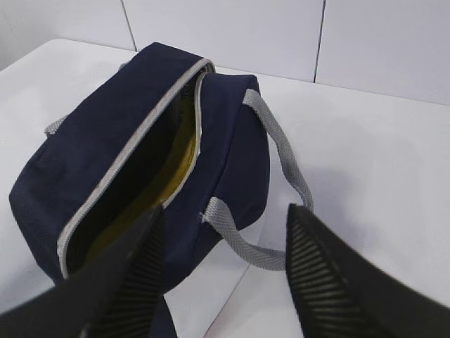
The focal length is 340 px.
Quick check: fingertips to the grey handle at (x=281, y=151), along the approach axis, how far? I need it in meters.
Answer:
0.185 meters
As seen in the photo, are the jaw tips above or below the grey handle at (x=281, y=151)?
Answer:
Below
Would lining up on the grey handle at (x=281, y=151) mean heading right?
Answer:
Yes
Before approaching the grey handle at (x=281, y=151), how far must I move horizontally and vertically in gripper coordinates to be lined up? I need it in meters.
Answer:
Right 0.056 meters, then down 0.052 meters
